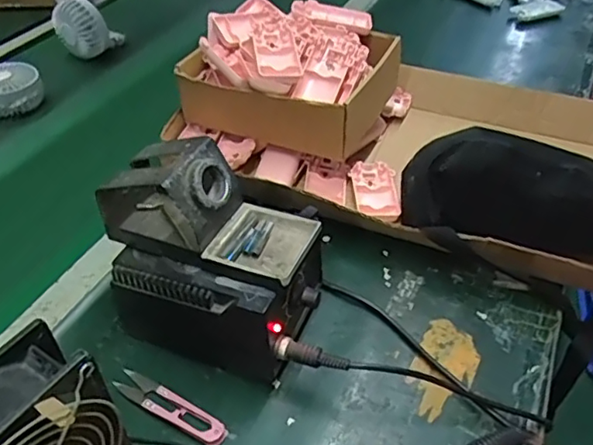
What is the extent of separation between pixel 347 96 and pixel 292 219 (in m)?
0.213

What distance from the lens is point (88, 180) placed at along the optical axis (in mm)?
841

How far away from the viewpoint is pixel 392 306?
1.732 ft

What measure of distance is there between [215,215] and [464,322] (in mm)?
248

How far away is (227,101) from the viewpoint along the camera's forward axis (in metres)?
0.625

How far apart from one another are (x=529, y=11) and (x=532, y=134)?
0.446 meters

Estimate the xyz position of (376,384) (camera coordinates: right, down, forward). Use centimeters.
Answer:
(6.5, 13.2, 46.2)

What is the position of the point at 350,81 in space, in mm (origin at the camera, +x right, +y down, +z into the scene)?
(58, -151, 615)

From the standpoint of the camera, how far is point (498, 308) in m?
0.530

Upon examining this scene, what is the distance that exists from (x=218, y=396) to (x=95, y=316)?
0.135m

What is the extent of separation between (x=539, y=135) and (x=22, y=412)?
27.03 inches

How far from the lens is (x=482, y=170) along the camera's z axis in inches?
20.60

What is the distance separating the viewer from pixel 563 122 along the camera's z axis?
72.4 cm

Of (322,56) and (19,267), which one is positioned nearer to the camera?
(322,56)

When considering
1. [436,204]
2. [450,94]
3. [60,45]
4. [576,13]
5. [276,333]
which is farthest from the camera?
[576,13]

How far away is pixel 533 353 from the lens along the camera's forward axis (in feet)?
1.620

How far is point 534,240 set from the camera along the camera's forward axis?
0.543m

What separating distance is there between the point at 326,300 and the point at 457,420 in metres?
0.153

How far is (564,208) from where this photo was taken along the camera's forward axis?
528 mm

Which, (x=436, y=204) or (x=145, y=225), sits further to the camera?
(x=436, y=204)

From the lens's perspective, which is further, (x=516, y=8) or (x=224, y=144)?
(x=516, y=8)

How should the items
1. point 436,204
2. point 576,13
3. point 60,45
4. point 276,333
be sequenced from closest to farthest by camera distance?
point 276,333, point 436,204, point 60,45, point 576,13

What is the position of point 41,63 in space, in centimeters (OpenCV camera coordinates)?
(-38.4, -24.0, 84.9)
